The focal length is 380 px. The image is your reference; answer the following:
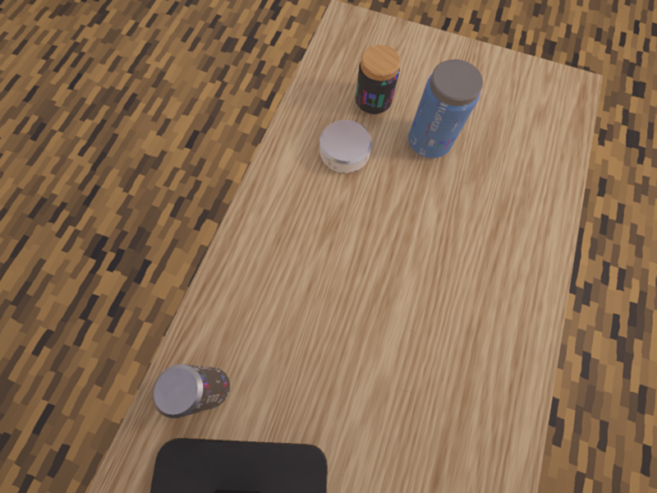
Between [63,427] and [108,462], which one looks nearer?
[108,462]

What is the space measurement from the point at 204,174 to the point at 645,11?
222.2cm

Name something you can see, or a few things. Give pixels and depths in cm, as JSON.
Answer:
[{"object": "can", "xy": [189, 389], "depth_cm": 39.5}, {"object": "jar", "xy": [444, 107], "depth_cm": 52.6}]

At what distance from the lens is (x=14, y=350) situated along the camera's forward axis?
1.283 meters

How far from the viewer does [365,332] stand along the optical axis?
0.549 m

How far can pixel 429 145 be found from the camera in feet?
1.992

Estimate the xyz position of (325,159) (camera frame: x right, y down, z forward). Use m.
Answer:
(-0.005, -0.141, 0.619)

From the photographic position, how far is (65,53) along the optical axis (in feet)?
5.573

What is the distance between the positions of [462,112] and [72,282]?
4.652 feet

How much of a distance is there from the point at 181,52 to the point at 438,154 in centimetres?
154.9

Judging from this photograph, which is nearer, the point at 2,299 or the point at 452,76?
the point at 452,76

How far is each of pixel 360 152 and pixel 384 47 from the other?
169 mm

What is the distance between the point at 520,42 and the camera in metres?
1.765

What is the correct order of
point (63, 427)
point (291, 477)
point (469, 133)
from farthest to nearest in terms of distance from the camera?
point (63, 427), point (469, 133), point (291, 477)

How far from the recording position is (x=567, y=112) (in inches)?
26.82

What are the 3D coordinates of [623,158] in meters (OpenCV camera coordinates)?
(1.219, -0.361, 1.569)

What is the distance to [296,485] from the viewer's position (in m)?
0.476

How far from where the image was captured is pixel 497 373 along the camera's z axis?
1.750 feet
